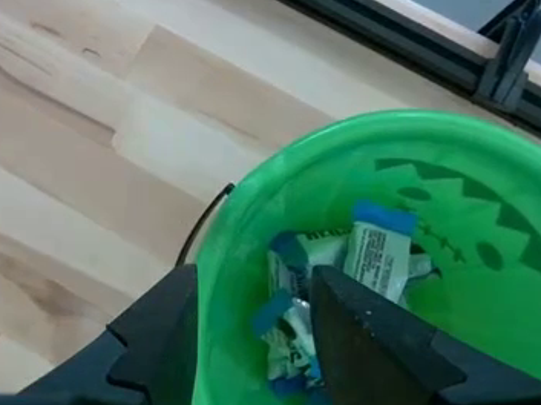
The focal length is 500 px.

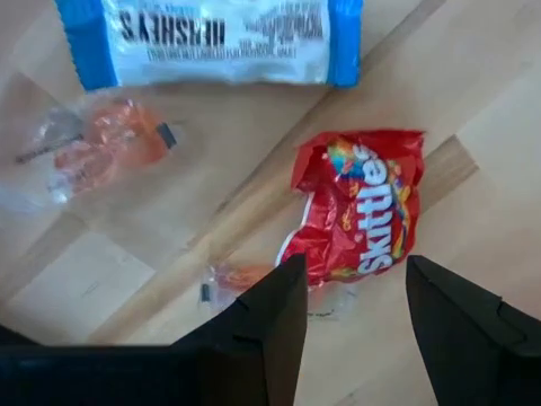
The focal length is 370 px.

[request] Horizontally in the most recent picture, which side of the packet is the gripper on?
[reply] right
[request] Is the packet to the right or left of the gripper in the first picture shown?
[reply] right
